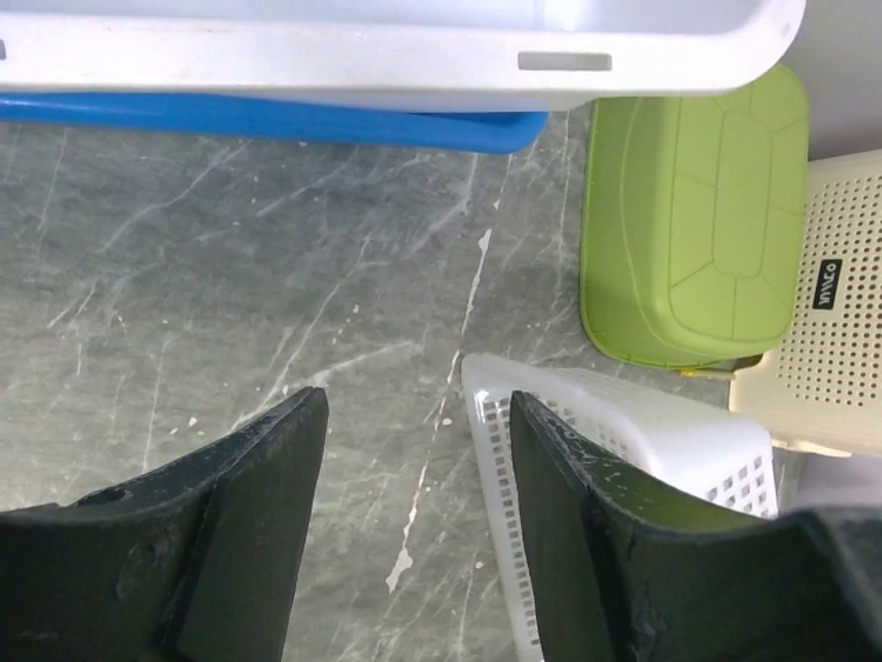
The blue lid at (276, 122), left of the hand or right of it?

left

How much approach distance remains between the fingertips and the blue lid at (276, 122)? Use cm.

18.0

